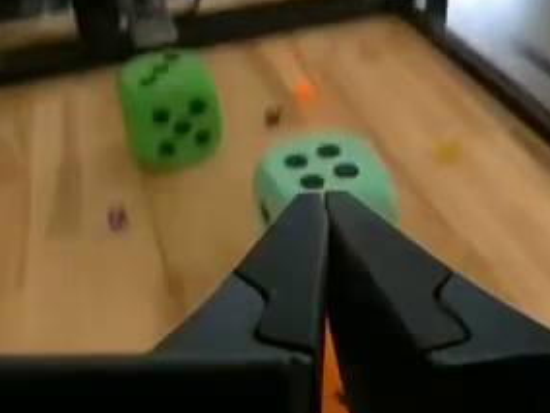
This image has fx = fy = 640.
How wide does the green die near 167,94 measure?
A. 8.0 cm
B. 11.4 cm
A. 8.0 cm
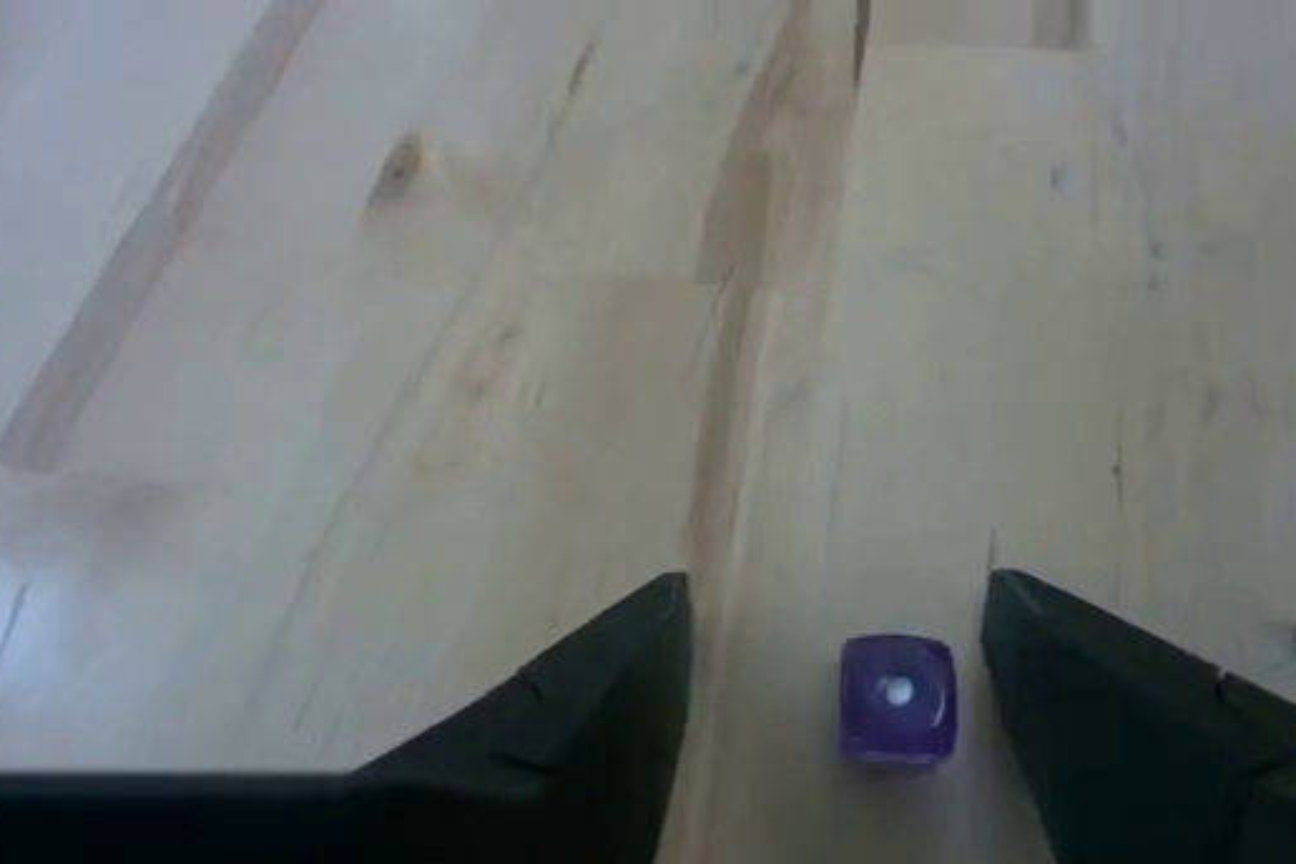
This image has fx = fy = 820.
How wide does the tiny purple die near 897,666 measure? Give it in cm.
1.3 cm
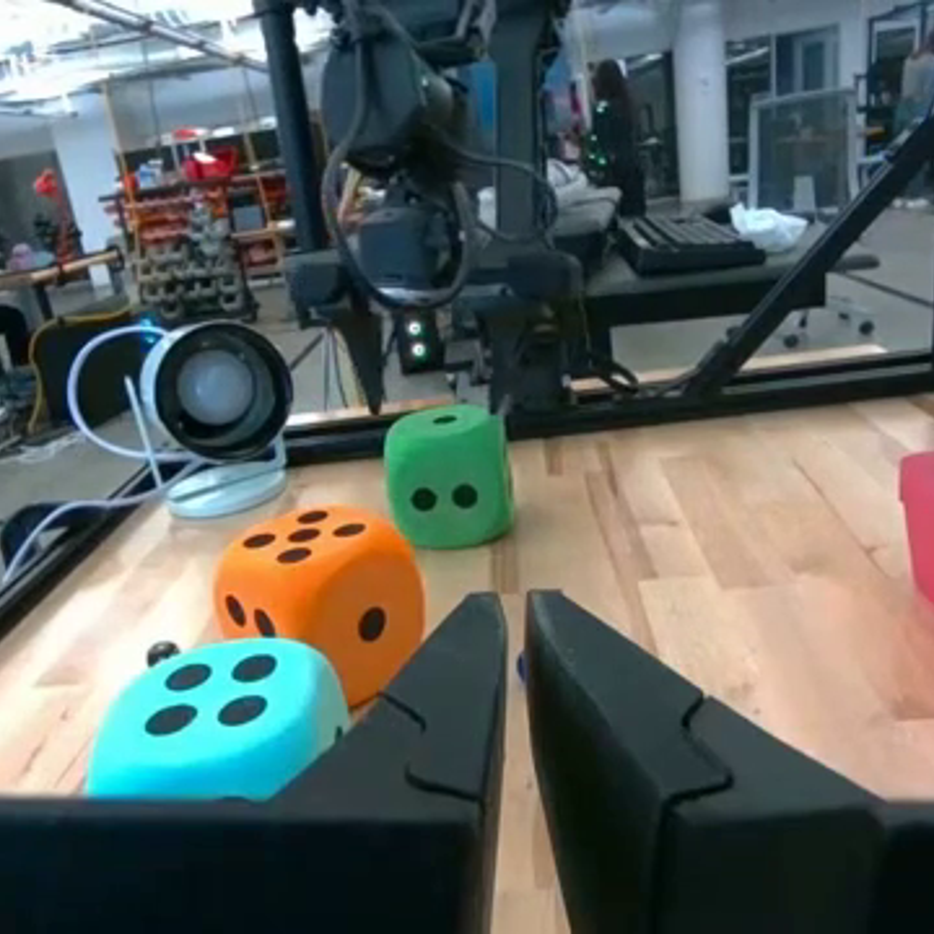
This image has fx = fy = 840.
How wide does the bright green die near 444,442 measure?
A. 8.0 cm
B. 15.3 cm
A. 8.0 cm
